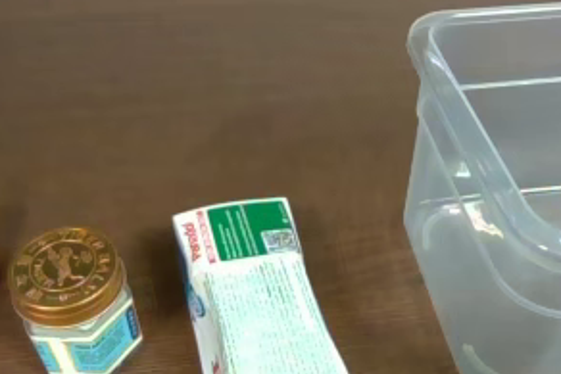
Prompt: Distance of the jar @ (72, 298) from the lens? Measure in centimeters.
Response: 21.6

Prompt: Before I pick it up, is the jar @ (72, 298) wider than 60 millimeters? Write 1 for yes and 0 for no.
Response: 0

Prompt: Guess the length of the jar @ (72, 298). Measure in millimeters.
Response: 60

